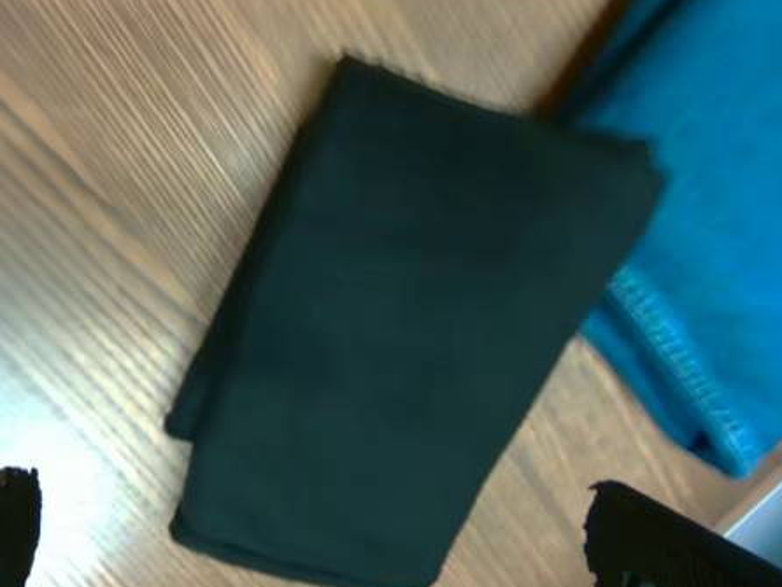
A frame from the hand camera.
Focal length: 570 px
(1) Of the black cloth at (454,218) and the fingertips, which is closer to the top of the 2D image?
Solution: The black cloth at (454,218).
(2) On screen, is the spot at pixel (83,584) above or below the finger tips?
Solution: Below.
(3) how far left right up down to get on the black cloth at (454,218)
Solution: Right 5.7 cm and up 0.2 cm.
